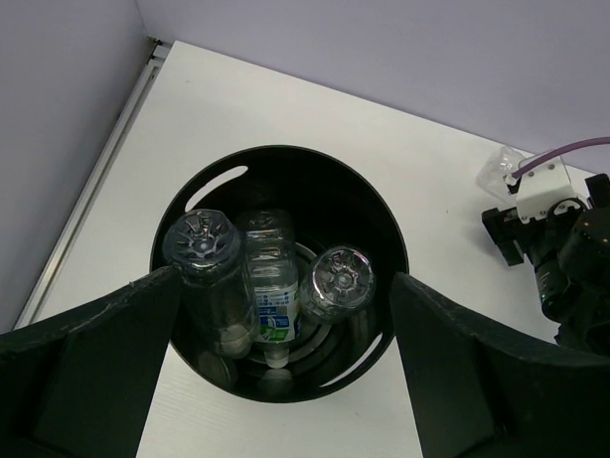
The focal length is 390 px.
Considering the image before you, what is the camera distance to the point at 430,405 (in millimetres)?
104

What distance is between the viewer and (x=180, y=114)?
58.4cm

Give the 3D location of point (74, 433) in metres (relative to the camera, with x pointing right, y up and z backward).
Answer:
(-0.049, -0.044, -0.081)

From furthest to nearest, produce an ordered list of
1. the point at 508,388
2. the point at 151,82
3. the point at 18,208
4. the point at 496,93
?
the point at 151,82
the point at 496,93
the point at 18,208
the point at 508,388

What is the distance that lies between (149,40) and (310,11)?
292 millimetres

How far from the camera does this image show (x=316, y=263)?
33.5cm

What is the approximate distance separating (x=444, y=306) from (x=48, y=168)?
1.800ft

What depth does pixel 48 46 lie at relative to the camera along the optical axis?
1.432ft

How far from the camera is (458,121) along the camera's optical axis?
0.61 m

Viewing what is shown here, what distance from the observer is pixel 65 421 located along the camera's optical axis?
0.256ft

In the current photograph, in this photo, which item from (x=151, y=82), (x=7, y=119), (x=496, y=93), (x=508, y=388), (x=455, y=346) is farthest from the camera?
(x=151, y=82)

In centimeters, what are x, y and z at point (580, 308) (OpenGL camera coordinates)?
(26.2, -7.6, -37.0)

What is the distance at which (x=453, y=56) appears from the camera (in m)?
0.50

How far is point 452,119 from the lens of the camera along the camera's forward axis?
60.8 cm

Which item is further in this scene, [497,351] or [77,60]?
[77,60]

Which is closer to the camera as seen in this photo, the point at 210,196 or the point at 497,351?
the point at 497,351

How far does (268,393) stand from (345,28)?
45.0 centimetres

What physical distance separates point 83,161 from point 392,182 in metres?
0.46

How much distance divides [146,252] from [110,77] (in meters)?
0.27

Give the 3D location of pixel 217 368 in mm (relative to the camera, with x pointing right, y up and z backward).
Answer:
(-81, -127, -354)

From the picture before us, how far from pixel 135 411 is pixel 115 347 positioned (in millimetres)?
26

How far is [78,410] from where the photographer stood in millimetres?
83

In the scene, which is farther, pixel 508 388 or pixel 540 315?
pixel 540 315
